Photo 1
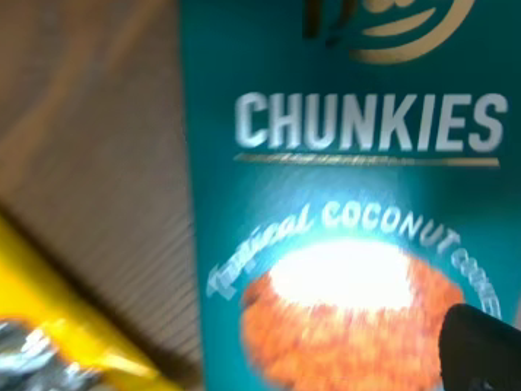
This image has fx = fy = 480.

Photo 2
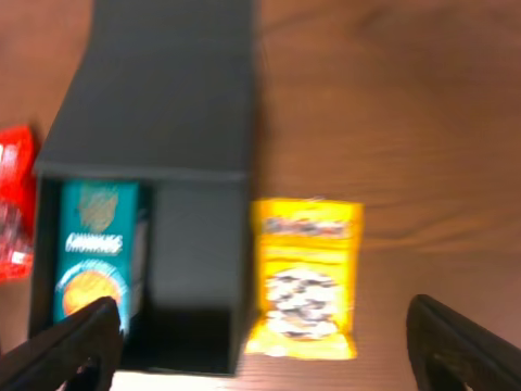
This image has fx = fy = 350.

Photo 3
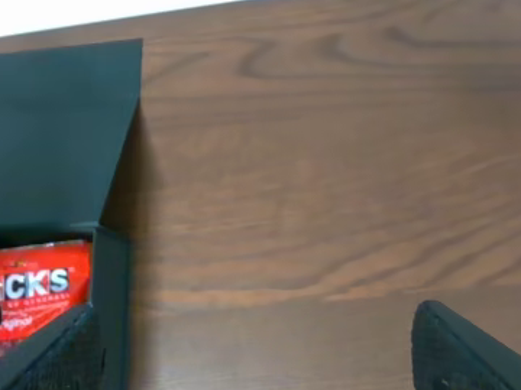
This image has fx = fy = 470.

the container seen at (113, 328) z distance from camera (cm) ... 43.0
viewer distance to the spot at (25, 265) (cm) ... 40.1
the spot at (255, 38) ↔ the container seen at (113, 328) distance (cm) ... 34.3
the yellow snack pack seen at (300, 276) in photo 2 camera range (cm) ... 37.4
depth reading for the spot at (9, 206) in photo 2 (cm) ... 37.3
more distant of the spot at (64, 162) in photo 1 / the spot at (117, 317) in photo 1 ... spot at (117, 317) in photo 1
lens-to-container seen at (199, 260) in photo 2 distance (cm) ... 39.7
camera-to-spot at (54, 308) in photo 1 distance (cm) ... 16.8
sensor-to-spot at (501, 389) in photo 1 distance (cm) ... 8.3
